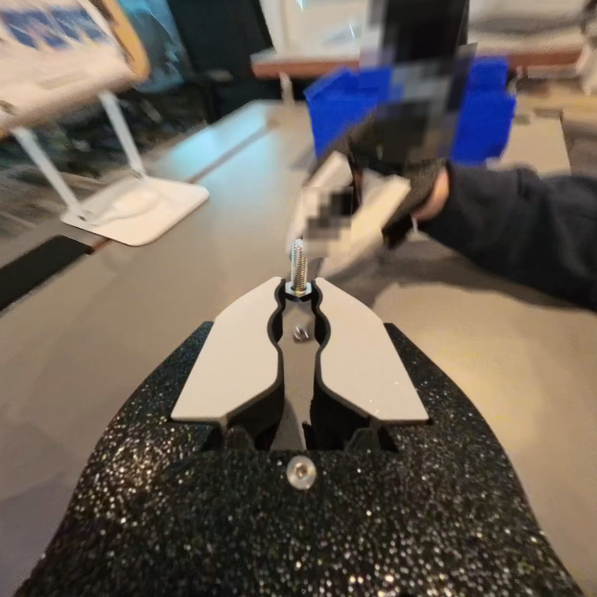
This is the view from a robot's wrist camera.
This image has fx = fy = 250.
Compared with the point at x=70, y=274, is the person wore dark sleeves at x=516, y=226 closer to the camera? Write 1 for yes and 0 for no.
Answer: 1
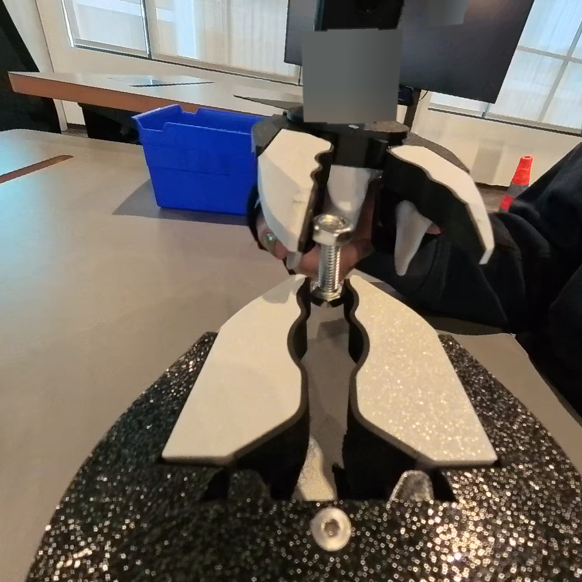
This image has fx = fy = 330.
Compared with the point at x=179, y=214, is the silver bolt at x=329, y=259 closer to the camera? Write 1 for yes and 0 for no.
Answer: 1
